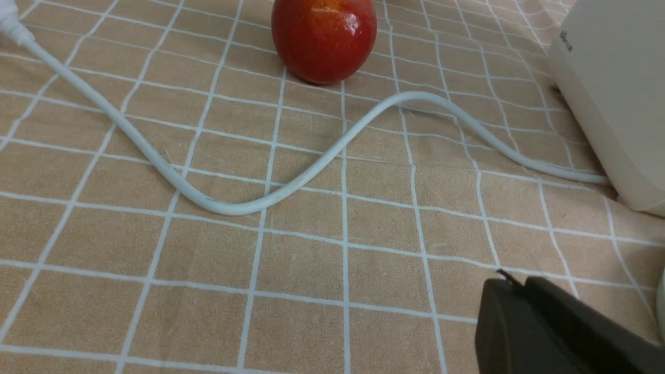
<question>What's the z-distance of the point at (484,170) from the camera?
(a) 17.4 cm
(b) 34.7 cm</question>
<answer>(b) 34.7 cm</answer>
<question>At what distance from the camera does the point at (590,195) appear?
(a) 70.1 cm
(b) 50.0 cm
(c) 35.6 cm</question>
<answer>(c) 35.6 cm</answer>
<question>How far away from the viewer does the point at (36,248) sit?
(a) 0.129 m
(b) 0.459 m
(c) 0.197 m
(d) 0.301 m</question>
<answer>(c) 0.197 m</answer>
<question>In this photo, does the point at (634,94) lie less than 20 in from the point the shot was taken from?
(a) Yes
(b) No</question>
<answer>(a) Yes</answer>
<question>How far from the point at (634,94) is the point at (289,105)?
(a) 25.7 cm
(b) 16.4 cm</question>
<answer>(a) 25.7 cm</answer>
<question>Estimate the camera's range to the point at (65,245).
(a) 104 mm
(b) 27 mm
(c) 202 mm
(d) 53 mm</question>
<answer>(c) 202 mm</answer>
